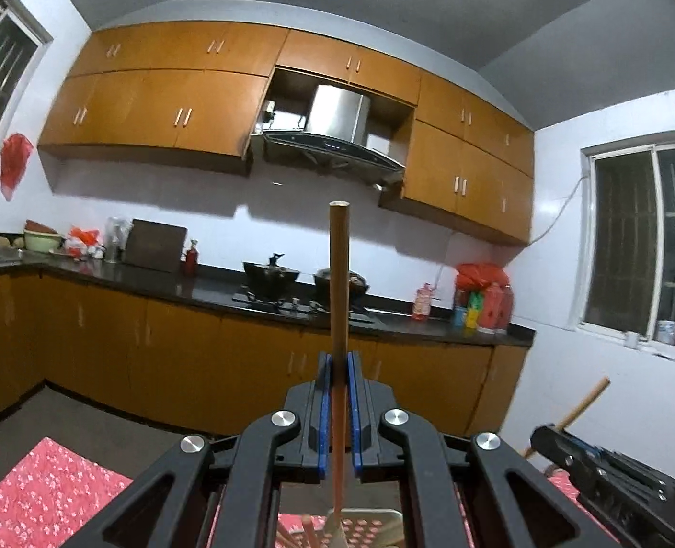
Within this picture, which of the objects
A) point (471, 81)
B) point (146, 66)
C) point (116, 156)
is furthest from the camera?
point (471, 81)

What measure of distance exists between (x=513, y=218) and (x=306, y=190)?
1.479 metres

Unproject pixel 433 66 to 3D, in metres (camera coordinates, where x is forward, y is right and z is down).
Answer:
(1.657, 0.682, -1.495)

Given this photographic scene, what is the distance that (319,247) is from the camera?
1908mm

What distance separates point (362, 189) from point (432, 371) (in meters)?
1.254

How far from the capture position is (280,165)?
1825 millimetres

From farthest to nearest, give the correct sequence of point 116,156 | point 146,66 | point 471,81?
point 471,81 > point 116,156 > point 146,66

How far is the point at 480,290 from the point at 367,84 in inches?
62.70

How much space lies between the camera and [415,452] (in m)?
0.061

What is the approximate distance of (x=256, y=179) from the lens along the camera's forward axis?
5.898ft

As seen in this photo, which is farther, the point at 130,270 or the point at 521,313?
the point at 521,313

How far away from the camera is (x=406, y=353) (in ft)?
4.844

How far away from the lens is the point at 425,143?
1.648 meters

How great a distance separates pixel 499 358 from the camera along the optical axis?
1638 mm

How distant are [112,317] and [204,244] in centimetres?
77.4

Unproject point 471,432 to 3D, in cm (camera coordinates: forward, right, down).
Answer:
(164.5, 90.6, 106.4)

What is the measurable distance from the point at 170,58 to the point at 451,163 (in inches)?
75.80

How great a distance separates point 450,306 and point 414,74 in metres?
1.719

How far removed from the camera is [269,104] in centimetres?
165.2

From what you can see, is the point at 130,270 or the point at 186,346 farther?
the point at 130,270

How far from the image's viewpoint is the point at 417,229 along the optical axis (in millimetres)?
2069

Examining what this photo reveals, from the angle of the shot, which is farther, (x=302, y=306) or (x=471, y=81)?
(x=471, y=81)

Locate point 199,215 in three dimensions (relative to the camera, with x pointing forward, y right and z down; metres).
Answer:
(1.722, -0.883, -0.382)
